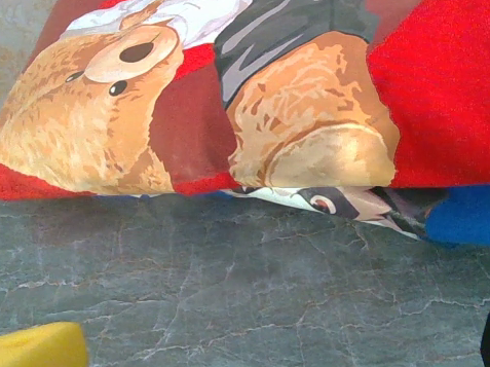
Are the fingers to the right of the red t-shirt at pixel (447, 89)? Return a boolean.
False
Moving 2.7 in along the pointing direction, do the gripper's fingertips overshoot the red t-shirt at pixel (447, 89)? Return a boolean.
True
